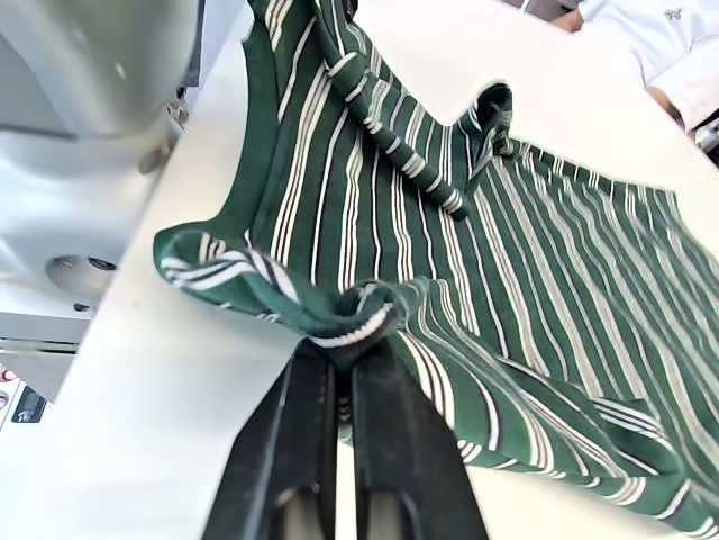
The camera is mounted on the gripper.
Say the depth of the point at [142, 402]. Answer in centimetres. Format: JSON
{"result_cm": 12.6}
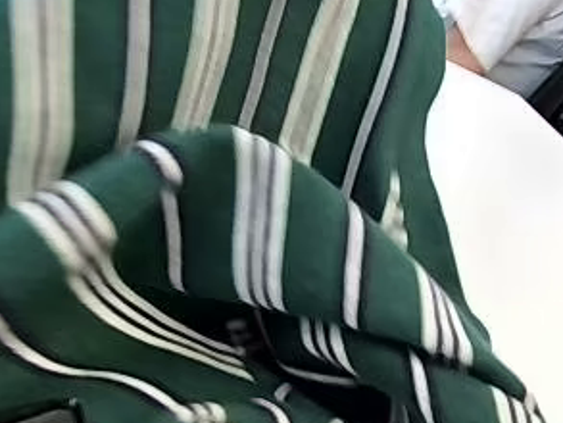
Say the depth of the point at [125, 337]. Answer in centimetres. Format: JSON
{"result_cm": 13.9}
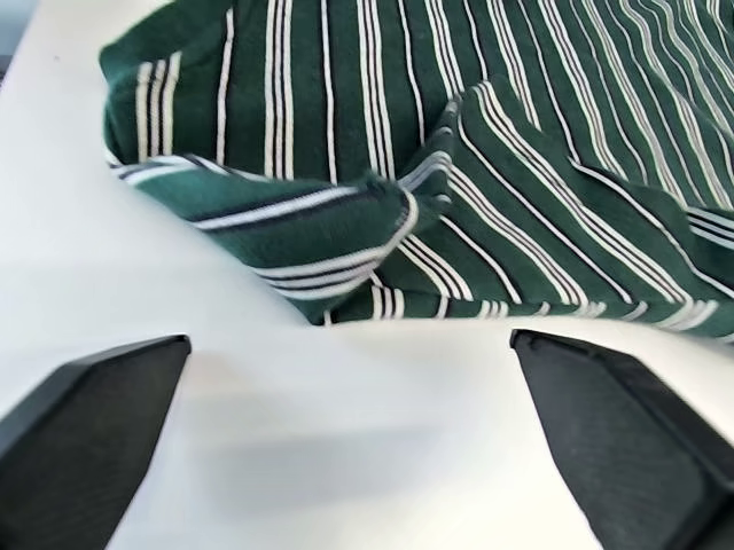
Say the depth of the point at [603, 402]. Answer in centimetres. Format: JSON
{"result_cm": 6.5}
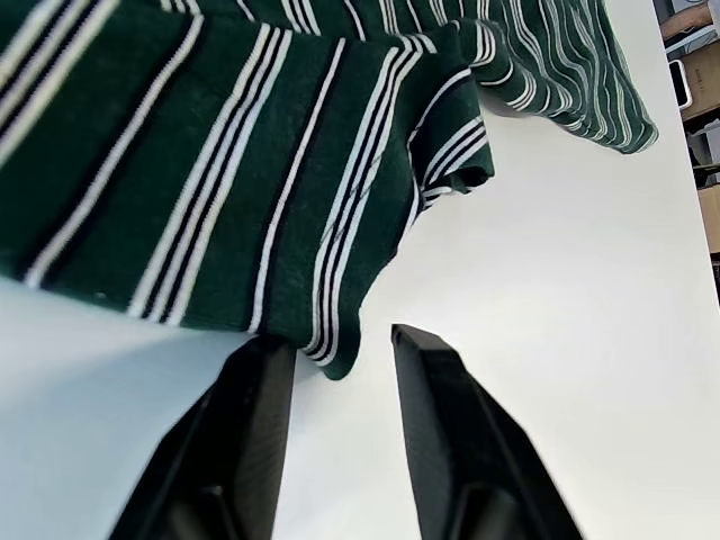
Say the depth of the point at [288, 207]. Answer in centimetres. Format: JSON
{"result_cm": 9.3}
